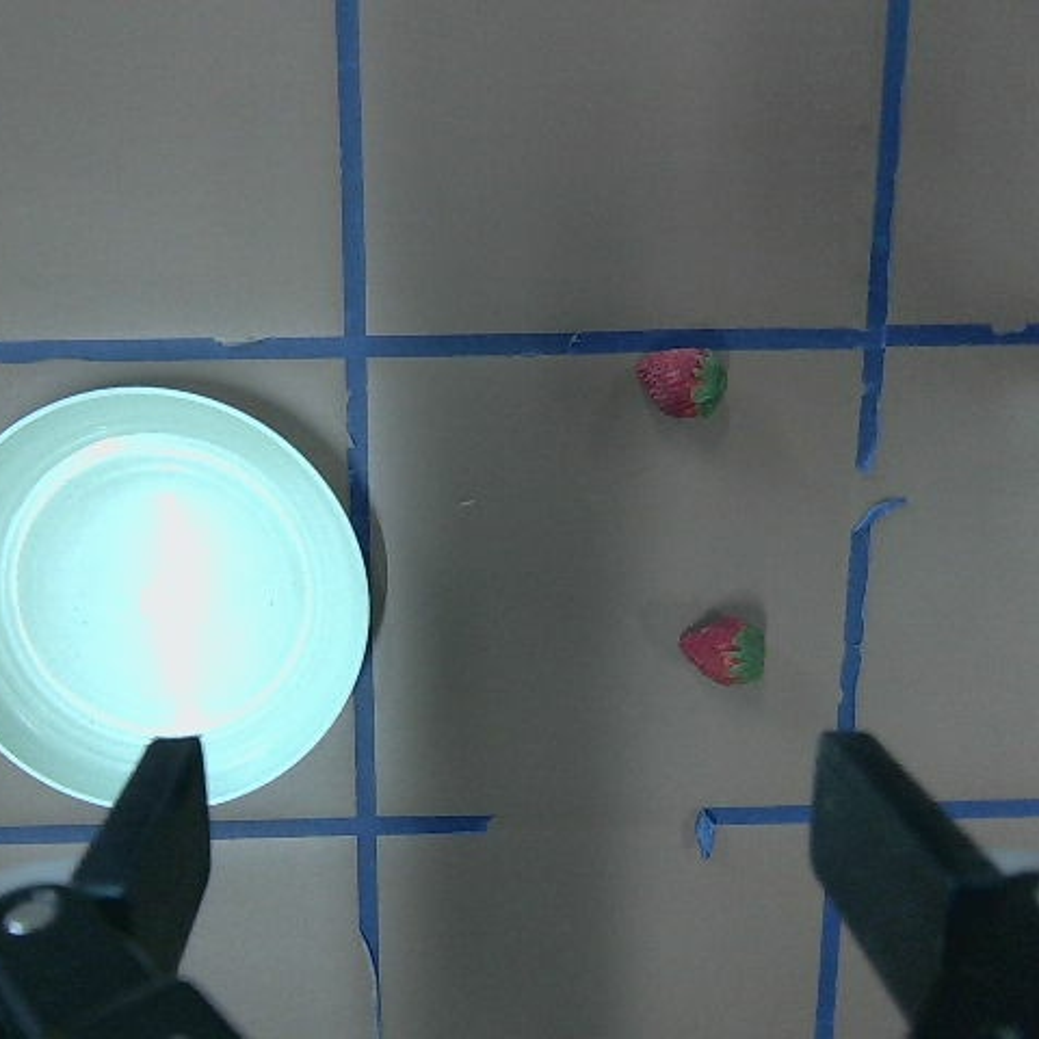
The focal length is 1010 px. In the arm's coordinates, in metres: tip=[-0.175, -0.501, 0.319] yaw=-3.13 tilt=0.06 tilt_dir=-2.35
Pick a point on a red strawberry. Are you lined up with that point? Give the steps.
Red strawberry: pixel (685, 379)
Where the gripper would land: (447, 486)
Offset right in the image ≈ 0.101 m
Offset up in the image ≈ 0.049 m
Image right, in the arm's axes = (cos(yaw), sin(yaw)) = (cos(-3.13), sin(-3.13)) = (-1.000, -0.012)
Image up, in the arm's axes = (-sin(yaw), cos(yaw)) = (0.012, -1.000)
Move = offset right * image right + offset up * image up = 0.101 * (-1.000, -0.012) + 0.049 * (0.012, -1.000) = (-0.100, -0.050) m
Target = tip + move = (-0.175, -0.501) + (-0.100, -0.050) = (-0.275, -0.551) m
Distance to move = sqrt((-0.100)^2 + (-0.050)^2) = 0.112 m
Lined up (within 0.02 m)? 0.112 >= 0.02, so no
